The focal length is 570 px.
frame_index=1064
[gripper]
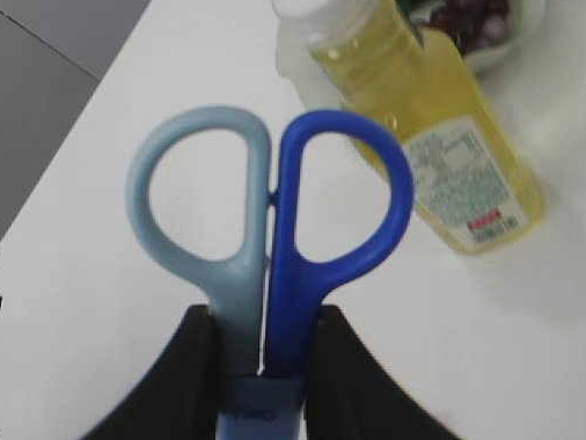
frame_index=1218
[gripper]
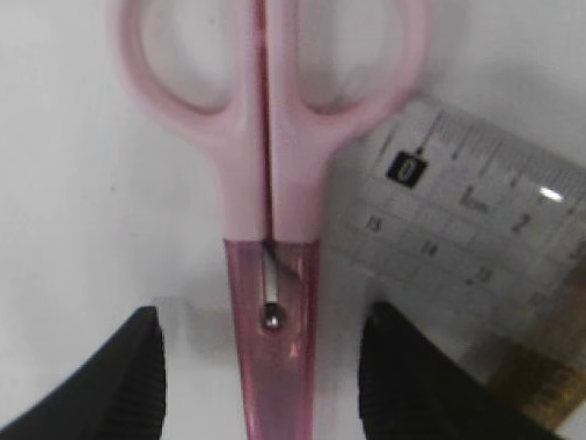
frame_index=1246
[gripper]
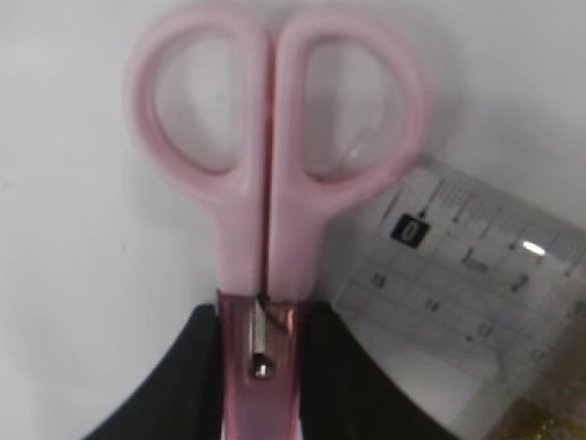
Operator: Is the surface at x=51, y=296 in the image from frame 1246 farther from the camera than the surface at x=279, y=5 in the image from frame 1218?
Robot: Yes.
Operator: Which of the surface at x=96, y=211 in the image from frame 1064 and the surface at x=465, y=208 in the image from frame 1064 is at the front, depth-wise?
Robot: The surface at x=465, y=208 in the image from frame 1064.
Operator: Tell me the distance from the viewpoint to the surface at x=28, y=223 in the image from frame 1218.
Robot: 12.0 cm.
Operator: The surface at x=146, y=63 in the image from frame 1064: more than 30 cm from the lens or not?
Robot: Yes.
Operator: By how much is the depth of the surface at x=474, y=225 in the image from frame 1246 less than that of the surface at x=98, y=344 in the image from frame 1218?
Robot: 2.6 cm.
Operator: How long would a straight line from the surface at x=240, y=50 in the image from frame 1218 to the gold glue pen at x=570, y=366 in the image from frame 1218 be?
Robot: 8.2 cm.
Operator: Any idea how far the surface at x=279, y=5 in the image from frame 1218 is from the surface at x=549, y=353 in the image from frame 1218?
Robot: 8.1 cm.
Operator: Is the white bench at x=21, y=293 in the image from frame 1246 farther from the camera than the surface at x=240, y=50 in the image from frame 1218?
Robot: Yes.
